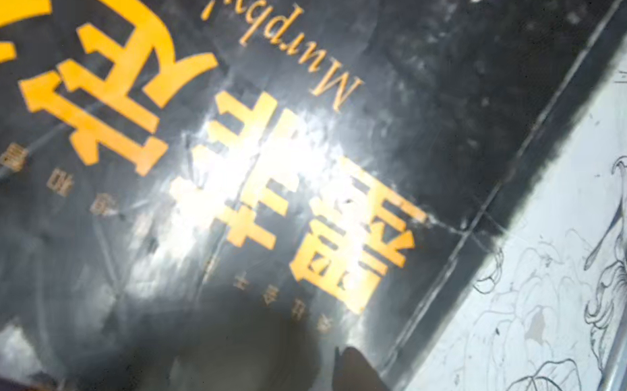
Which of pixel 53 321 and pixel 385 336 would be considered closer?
pixel 53 321

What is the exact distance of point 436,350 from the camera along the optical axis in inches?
7.03

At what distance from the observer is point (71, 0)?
0.061m

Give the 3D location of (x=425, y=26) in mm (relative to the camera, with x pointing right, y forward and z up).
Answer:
(22, 95, 33)

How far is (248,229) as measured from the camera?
0.085 metres

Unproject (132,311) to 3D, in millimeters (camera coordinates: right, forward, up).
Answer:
(-31, 76, -18)

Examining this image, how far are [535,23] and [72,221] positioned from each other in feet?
0.337

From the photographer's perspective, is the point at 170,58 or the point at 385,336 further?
the point at 385,336

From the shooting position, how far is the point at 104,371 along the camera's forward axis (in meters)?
0.076

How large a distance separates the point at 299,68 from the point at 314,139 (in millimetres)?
13

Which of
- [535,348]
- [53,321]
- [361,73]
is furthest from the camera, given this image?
[535,348]

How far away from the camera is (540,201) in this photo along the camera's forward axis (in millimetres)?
206

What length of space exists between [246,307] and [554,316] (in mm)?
171

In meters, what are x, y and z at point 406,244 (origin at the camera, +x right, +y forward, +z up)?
(0.018, 0.103, -0.009)

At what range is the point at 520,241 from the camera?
0.201 meters

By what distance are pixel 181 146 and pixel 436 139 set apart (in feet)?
0.180

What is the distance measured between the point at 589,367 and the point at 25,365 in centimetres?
23.6

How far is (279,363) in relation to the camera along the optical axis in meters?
0.094

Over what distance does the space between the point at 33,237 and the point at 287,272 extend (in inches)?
1.79

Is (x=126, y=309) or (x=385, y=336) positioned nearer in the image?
(x=126, y=309)

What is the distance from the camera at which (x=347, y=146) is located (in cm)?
9.2

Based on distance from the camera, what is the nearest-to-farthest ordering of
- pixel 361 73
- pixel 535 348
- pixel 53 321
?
1. pixel 53 321
2. pixel 361 73
3. pixel 535 348

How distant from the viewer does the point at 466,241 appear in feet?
0.367
